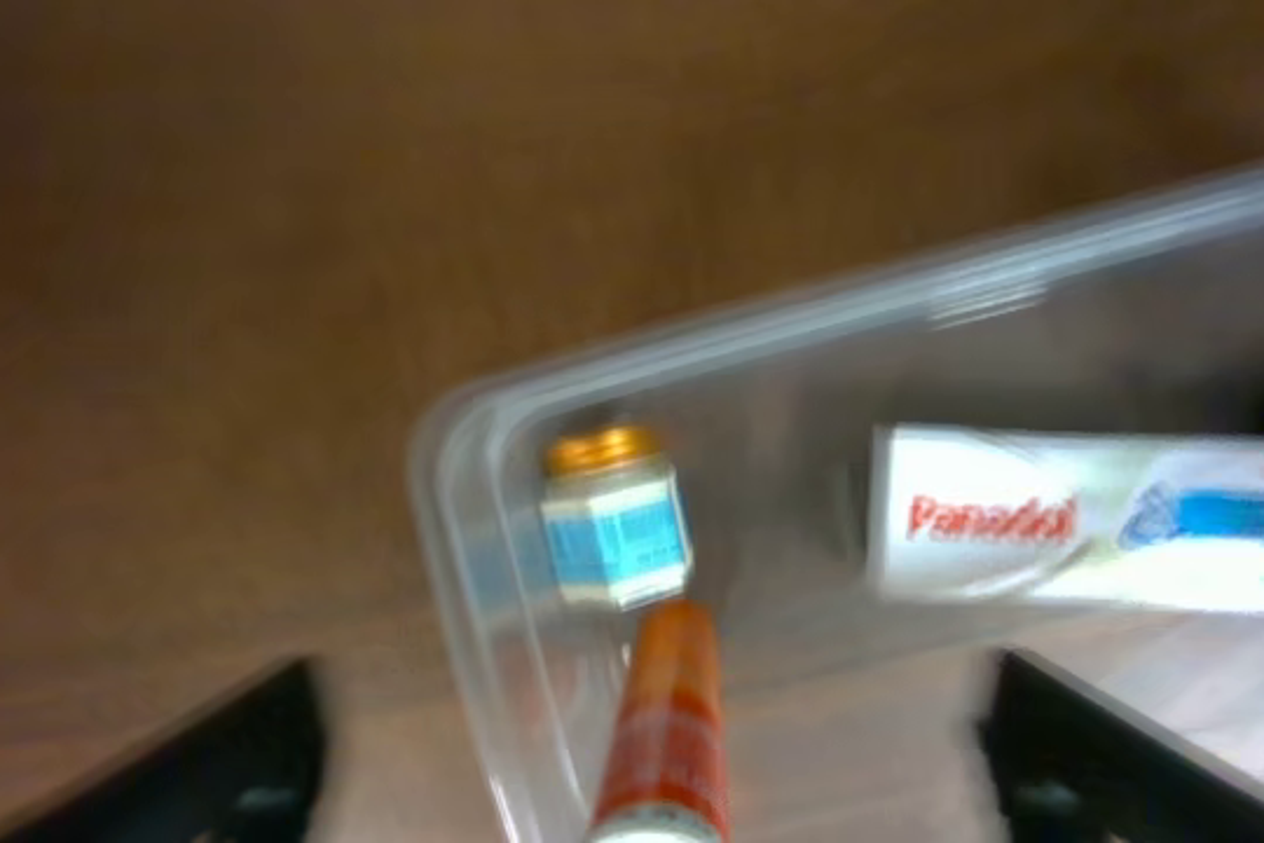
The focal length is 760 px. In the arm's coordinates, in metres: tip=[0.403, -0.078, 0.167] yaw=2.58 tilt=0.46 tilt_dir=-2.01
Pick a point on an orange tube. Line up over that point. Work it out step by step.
Orange tube: at (663, 797)
Where the gripper would land: (689, 536)
Gap right in the picture ≈ -0.001 m
Gap up in the picture ≈ -0.034 m
Picture right, in the arm's axes = (cos(yaw), sin(yaw)) = (cos(2.58), sin(2.58)) = (-0.846, 0.533)
Picture up, in the arm's axes = (-sin(yaw), cos(yaw)) = (-0.533, -0.846)
Move = gap right × picture right + gap up × picture up = -0.001 × (-0.846, 0.533) + (-0.034) × (-0.533, -0.846) = (0.019, 0.028) m
New position = tip + move = (0.403, -0.078) + (0.019, 0.028) = (0.422, -0.050) m
Length of the move = √(0.019² + 0.028²) = 0.034 m
Already lined up (within 0.02 m)? 0.034 ≥ 0.02, so no
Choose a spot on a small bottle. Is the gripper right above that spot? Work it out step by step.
Small bottle: at (609, 506)
Where the gripper would land: (689, 536)
Gap right in the picture ≈ -0.023 m
Gap up in the picture ≈ 0.009 m
Picture right, in the arm's axes = (cos(yaw), sin(yaw)) = (cos(2.58), sin(2.58)) = (-0.846, 0.533)
Picture up, in the arm's axes = (-sin(yaw), cos(yaw)) = (-0.533, -0.846)
Move = gap right × picture right + gap up × picture up = -0.023 × (-0.846, 0.533) + 0.009 × (-0.533, -0.846) = (0.015, -0.020) m
New position = tip + move = (0.403, -0.078) + (0.015, -0.020) = (0.418, -0.098) m
Length of the move = √(0.015² + (-0.020)²) = 0.025 m
Lined up (within 0.02 m)? 0.025 ≥ 0.02, so no
